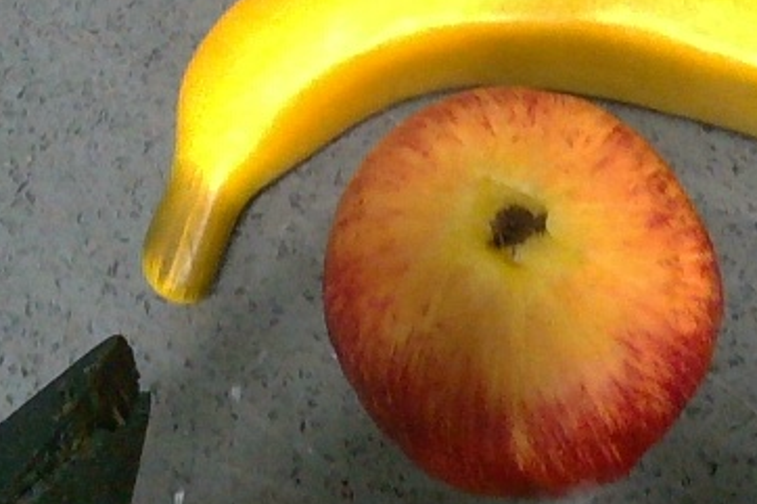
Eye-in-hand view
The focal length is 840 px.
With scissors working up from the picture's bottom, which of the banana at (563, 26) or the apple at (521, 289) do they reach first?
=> the apple
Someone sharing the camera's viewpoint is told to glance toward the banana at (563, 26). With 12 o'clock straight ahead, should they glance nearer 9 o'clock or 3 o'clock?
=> 3 o'clock
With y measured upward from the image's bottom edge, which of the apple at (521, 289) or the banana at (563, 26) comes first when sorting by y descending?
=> the banana
